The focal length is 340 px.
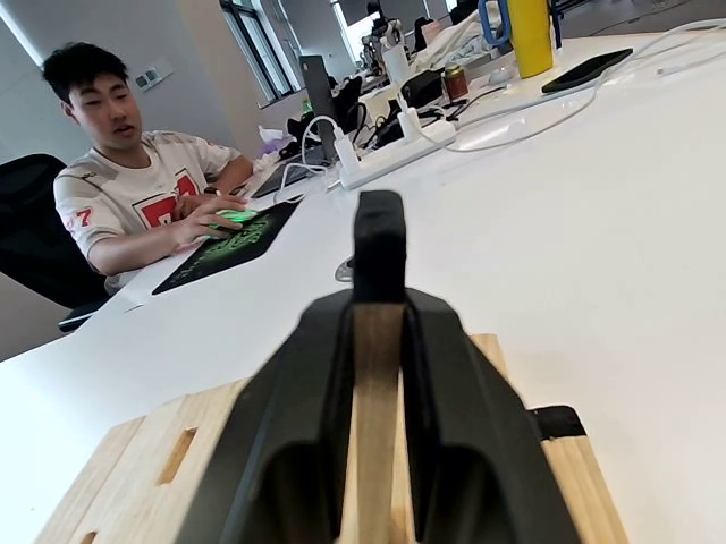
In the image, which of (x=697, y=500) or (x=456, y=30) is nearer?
(x=697, y=500)

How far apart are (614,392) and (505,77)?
2.884 feet

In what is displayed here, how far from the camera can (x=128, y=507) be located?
7.57 inches

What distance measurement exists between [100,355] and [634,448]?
0.58 meters

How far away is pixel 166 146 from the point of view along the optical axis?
1.13 m

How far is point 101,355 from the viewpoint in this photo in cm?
47.0

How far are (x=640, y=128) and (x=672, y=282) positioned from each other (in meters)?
0.25

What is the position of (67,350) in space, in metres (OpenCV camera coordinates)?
(-0.478, 0.100, 0.543)

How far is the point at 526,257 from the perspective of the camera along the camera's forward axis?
0.861 feet

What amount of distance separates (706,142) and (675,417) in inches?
11.00

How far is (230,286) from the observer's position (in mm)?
483

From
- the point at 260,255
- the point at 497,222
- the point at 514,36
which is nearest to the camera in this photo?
the point at 497,222

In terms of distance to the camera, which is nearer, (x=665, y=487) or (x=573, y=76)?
(x=665, y=487)

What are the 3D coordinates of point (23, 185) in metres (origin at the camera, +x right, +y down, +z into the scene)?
(-1.116, -0.328, 1.095)

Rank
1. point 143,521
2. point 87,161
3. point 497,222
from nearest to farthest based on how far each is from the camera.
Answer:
point 143,521 < point 497,222 < point 87,161

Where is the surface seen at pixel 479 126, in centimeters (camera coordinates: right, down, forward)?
(19.2, -28.4, 60.8)

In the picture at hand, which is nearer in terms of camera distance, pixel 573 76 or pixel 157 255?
pixel 573 76

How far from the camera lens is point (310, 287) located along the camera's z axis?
378mm

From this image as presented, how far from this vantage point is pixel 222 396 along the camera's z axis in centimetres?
23.9

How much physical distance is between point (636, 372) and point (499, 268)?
12.1 centimetres

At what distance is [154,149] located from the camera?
3.582 ft

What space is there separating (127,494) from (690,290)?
33.6 cm

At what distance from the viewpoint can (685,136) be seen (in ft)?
1.00
